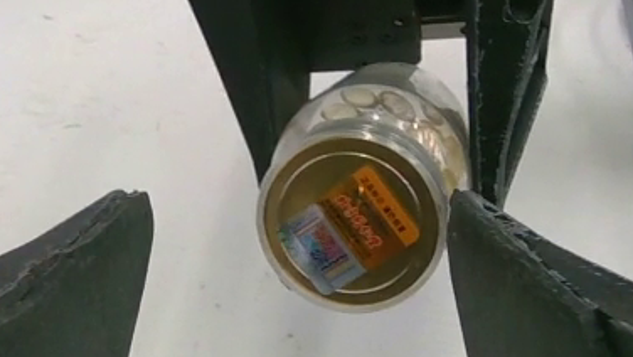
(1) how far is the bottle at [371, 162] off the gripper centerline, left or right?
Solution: right: 15 mm
